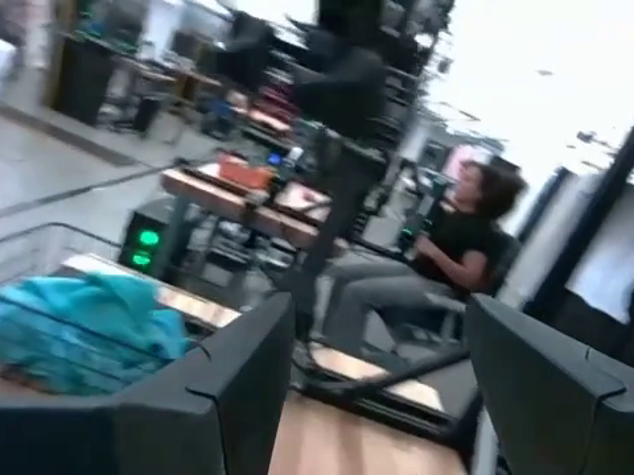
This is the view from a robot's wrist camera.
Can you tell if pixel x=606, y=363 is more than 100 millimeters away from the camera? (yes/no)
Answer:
no
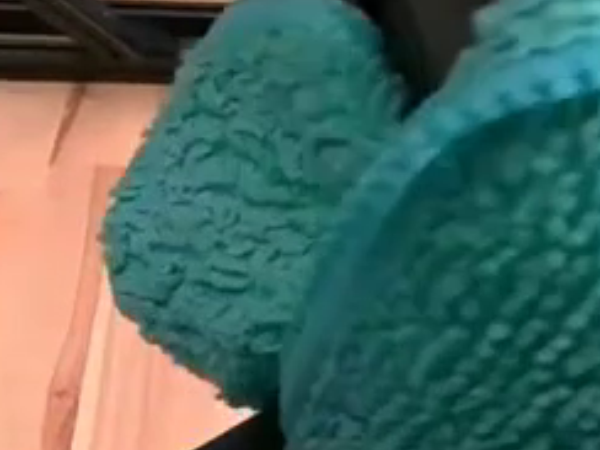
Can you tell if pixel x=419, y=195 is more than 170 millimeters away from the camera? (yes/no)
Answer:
no
